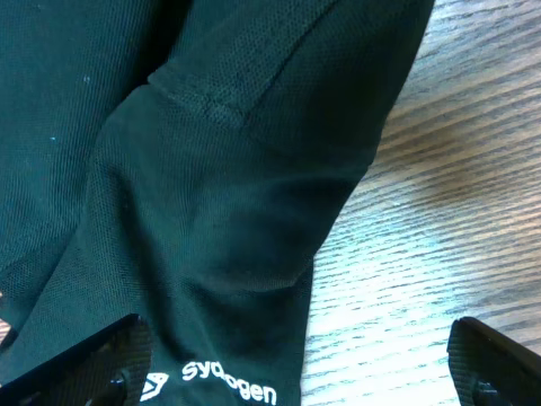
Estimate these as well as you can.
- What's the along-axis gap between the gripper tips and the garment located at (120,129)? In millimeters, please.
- 59 millimeters
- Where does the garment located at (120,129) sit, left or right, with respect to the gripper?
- Left
